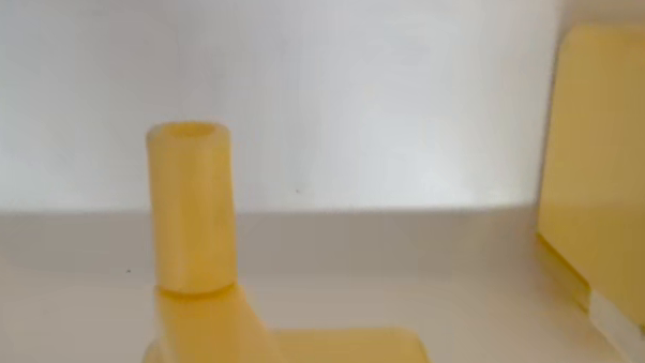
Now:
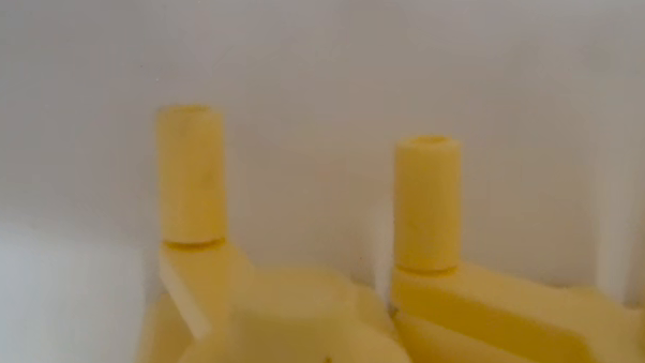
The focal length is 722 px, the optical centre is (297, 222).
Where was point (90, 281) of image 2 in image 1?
[318, 16]
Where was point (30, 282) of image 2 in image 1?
[271, 17]
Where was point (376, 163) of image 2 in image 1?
out of view
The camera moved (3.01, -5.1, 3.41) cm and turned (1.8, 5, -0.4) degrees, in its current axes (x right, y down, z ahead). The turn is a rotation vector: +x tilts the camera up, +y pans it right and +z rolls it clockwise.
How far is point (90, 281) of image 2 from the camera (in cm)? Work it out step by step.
In image 1: (318, 16)
Lens distortion: small, but non-square pixels can throw off triangulation
Depth by eye ~ 13.8 cm
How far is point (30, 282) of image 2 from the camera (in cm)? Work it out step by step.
In image 1: (271, 17)
Lens distortion: small, but non-square pixels can throw off triangulation
Depth by eye ~ 13.7 cm
